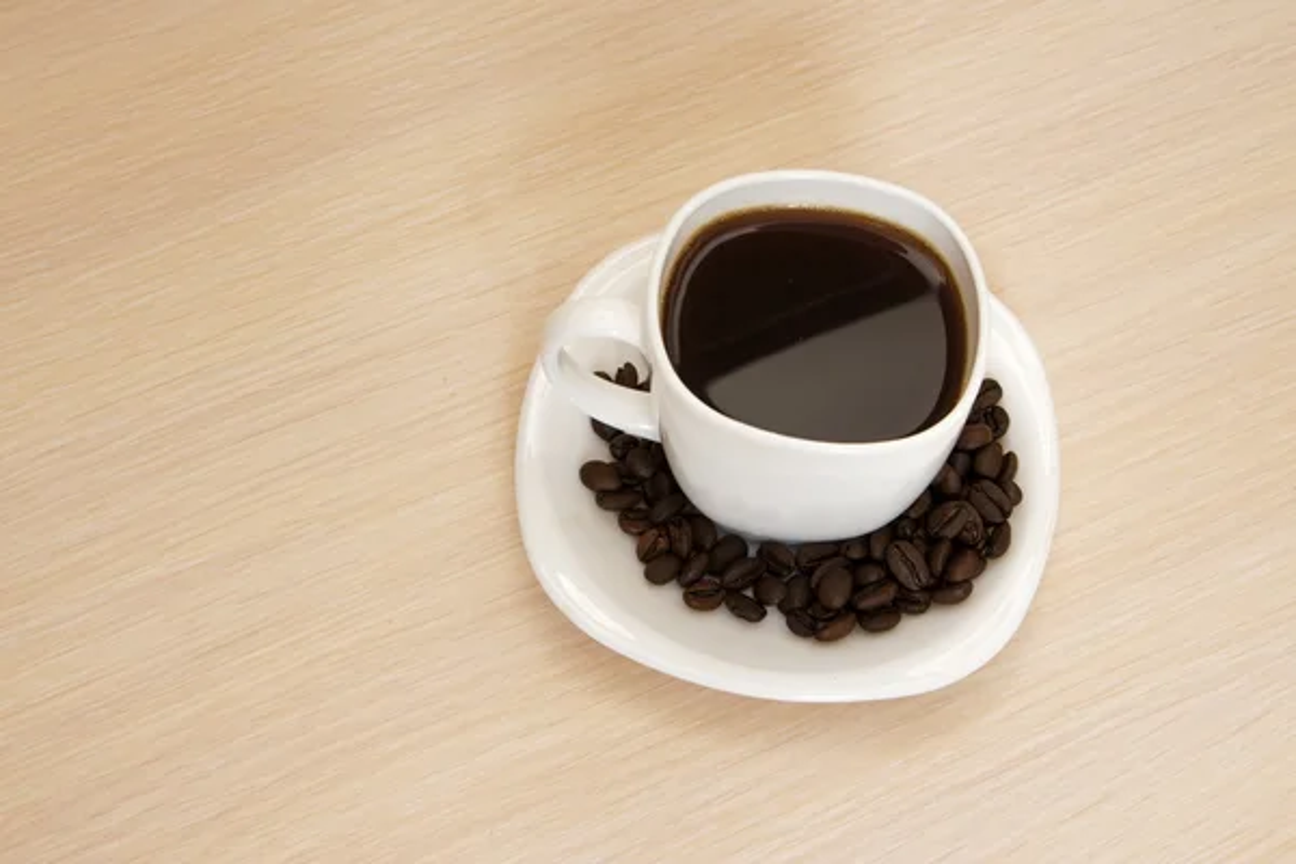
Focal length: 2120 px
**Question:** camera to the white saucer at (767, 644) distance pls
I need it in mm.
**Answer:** 567 millimetres.

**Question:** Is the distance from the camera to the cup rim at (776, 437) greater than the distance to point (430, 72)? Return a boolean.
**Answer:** False

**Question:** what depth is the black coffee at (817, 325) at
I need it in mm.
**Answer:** 563 millimetres.

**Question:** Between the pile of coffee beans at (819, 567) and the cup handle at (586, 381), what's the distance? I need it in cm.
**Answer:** 8.1 centimetres.

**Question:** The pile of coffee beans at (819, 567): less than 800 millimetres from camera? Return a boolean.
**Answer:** True

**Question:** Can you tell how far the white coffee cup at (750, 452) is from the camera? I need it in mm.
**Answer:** 534 millimetres.

